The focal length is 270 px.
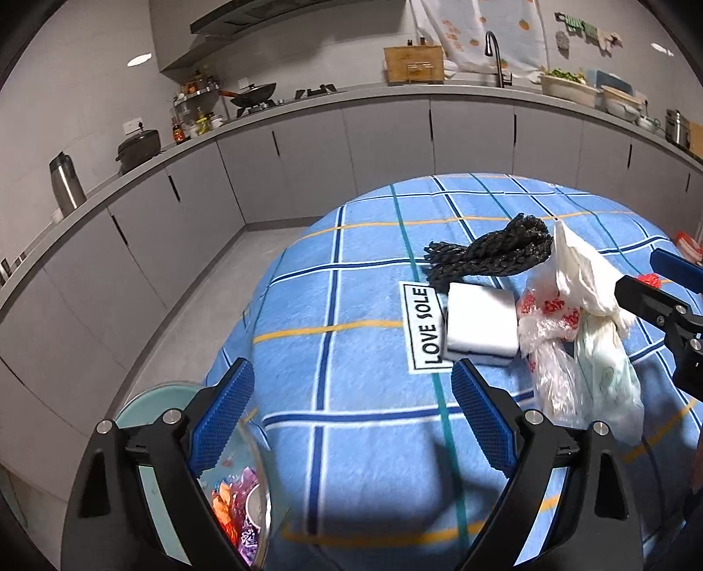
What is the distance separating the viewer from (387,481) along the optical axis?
0.120 metres

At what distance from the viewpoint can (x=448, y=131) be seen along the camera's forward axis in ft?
3.592

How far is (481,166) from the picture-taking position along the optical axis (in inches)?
46.05

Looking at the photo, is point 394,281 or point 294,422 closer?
point 294,422

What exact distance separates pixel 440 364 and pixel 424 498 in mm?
96

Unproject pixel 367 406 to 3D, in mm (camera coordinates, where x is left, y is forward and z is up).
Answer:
(-10, 162, -75)

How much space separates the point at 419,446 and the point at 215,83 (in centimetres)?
241.0

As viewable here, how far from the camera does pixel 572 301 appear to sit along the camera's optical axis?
130 millimetres

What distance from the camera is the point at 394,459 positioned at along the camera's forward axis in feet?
0.430

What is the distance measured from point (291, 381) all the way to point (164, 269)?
1303 mm

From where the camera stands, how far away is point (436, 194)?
1.252 feet

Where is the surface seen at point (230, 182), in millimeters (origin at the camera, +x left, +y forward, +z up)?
(785, 1538, 688)

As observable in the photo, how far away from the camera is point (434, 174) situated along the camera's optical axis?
1.274 m

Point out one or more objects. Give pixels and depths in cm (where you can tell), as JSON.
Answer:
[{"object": "teal bowl", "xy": [145, 398], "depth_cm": 20.9}, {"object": "black braided cord", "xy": [492, 253]}, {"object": "white block", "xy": [481, 325], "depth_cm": 17.2}, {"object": "blue checked tablecloth", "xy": [360, 334], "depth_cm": 20.9}]

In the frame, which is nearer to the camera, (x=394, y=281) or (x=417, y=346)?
(x=417, y=346)

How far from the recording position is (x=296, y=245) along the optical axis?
0.337 m

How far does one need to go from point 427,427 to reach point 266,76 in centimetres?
220.9

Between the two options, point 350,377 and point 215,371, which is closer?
point 350,377
